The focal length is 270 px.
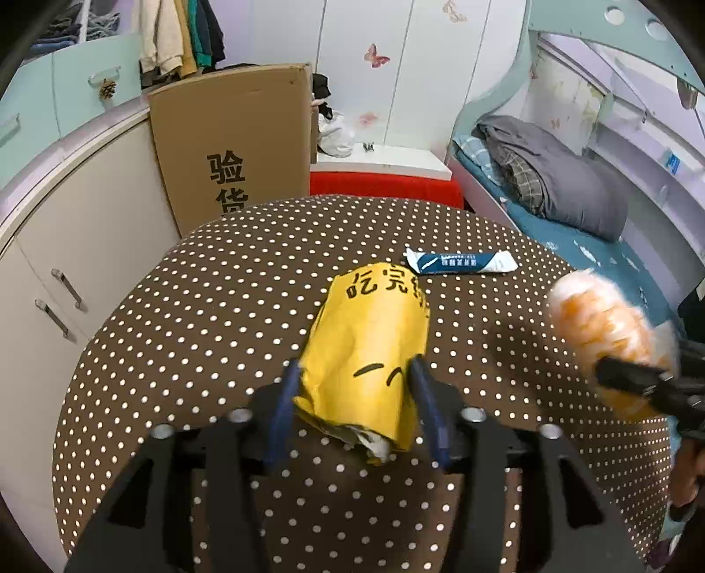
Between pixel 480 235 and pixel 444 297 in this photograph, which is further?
pixel 480 235

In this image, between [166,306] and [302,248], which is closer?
[166,306]

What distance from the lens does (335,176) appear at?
3.480ft

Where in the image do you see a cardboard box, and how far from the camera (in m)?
[234, 146], 0.588 m

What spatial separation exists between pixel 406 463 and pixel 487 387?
0.230 ft

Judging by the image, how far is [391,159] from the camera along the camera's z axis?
1.155 m

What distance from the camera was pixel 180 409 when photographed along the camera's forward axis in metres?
0.119

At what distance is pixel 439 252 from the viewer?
8.95 inches

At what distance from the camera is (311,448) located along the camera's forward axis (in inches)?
4.66

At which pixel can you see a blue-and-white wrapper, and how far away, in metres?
(461,261), 0.205 metres

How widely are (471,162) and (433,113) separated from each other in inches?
13.42

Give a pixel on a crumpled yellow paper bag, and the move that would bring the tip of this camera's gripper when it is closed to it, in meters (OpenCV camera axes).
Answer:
(372, 348), offset (0.008, -0.012, -0.020)

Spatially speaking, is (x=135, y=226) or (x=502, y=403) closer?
(x=502, y=403)

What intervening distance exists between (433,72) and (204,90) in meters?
1.128

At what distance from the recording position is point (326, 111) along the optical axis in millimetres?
998

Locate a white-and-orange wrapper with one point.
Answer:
(604,318)

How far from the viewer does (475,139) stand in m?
1.182

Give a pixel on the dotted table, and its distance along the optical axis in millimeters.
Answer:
[176, 309], 161 millimeters

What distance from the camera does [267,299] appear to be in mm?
176

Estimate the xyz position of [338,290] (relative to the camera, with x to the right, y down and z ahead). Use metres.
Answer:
(-0.008, -0.002, 0.145)

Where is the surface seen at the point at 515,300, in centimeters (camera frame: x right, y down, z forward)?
(13.7, 0.5, 20.0)

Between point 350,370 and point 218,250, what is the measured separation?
16.3 cm
